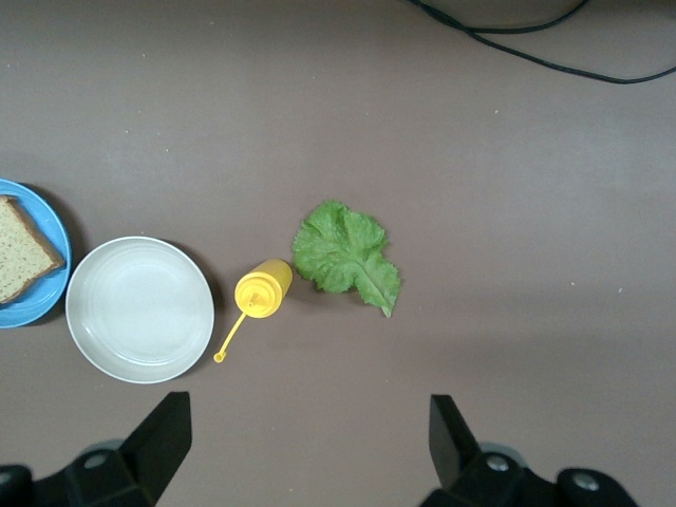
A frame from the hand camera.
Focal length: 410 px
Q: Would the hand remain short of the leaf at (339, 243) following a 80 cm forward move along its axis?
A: No.
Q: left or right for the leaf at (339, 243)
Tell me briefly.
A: Right, I think.
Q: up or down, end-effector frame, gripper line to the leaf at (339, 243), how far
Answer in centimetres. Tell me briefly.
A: 3 cm up.
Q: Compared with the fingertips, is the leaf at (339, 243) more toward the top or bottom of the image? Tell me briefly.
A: The leaf at (339, 243) is closer to the top edge than the fingertips.
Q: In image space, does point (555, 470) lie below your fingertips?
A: Yes.
